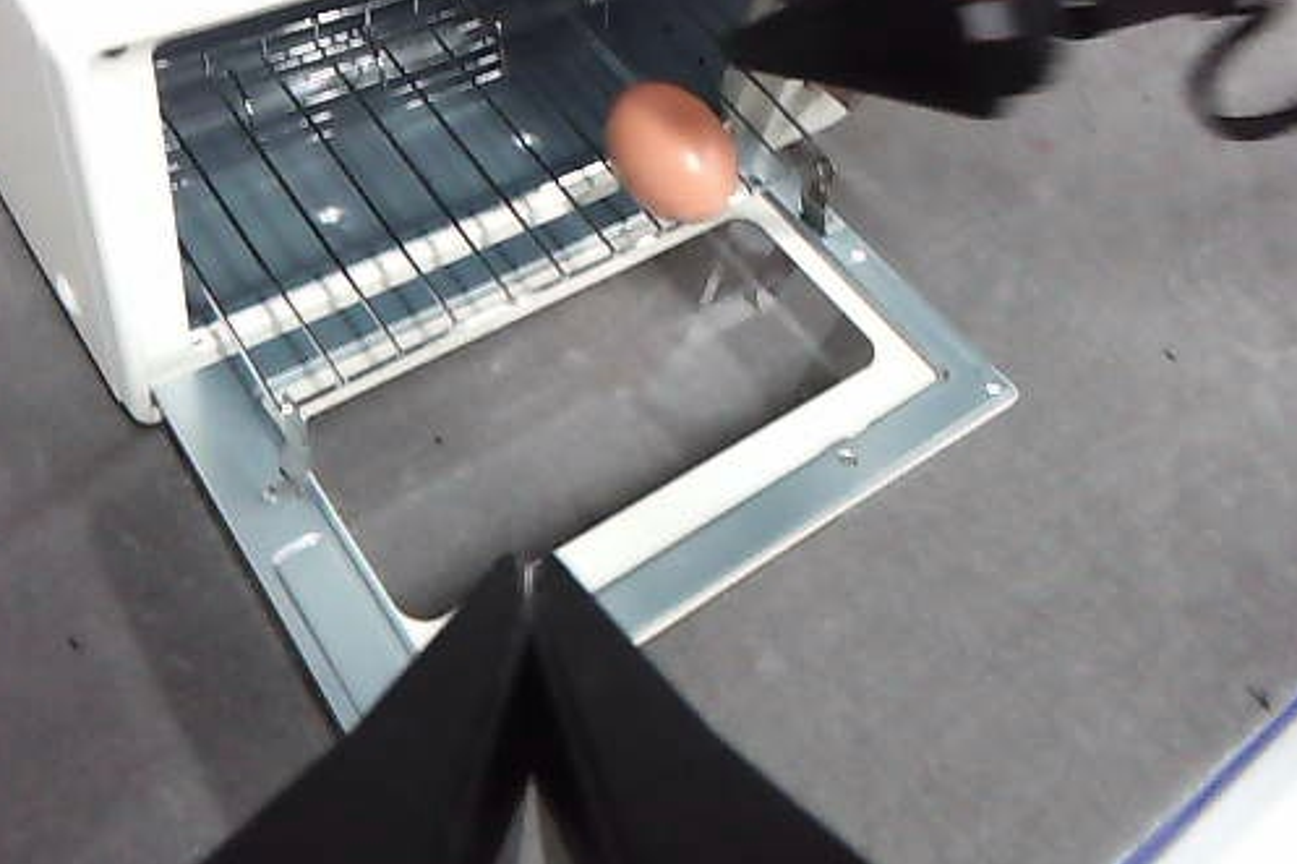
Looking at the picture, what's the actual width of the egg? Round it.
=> 6 centimeters.
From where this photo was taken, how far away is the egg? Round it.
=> 46 centimeters.
